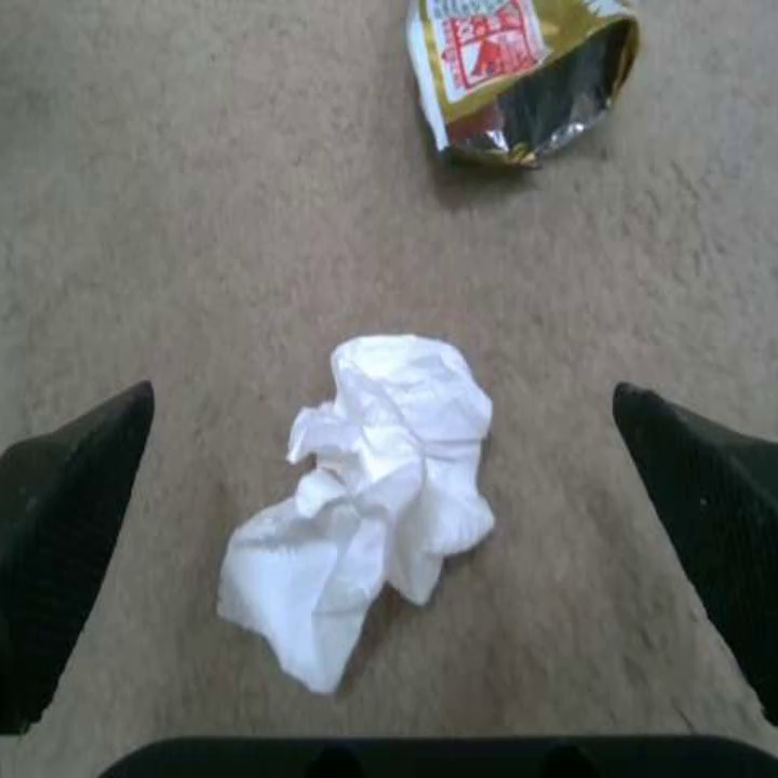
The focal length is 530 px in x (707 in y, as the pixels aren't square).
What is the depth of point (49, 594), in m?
0.081
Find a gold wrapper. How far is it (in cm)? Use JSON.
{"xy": [520, 76], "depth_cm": 17.8}
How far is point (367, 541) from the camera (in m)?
0.131
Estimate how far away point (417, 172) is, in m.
0.194
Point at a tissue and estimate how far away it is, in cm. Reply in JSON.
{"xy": [371, 486], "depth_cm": 13.5}
